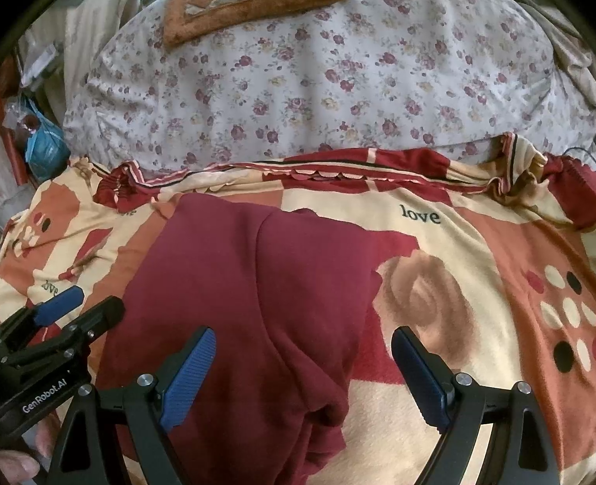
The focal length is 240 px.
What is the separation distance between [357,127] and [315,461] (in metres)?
0.413

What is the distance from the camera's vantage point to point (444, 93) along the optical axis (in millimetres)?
303

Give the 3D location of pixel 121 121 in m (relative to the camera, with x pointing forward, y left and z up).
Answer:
(0.425, 0.438, 0.315)

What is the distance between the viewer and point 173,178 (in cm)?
42.2

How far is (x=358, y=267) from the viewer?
0.520 feet

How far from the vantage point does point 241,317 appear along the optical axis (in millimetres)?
134

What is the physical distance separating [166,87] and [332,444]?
0.625 metres

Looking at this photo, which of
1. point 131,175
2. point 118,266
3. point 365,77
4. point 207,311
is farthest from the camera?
point 131,175

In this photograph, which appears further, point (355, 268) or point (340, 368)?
point (355, 268)

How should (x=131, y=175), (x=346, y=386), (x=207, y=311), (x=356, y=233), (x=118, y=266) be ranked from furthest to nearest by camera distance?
(x=131, y=175) → (x=118, y=266) → (x=356, y=233) → (x=207, y=311) → (x=346, y=386)

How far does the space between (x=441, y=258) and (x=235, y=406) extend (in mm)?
233

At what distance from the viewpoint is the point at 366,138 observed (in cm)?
35.2

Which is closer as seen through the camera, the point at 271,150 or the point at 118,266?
the point at 118,266

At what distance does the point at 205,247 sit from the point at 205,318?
0.068 m

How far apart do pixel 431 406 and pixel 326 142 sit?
0.375 m

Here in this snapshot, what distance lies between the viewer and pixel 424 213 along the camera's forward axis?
10.97 inches

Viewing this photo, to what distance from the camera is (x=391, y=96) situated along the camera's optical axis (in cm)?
32.4

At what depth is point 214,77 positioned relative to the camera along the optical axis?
0.357 m

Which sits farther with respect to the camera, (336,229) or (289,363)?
(336,229)

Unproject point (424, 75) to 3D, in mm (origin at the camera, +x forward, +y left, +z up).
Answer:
(304, -218, 299)

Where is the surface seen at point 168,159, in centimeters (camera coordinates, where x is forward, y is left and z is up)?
(42.6, 26.7, 17.7)

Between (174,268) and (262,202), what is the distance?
19.0cm

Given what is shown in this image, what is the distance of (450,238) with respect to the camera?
24.0 cm
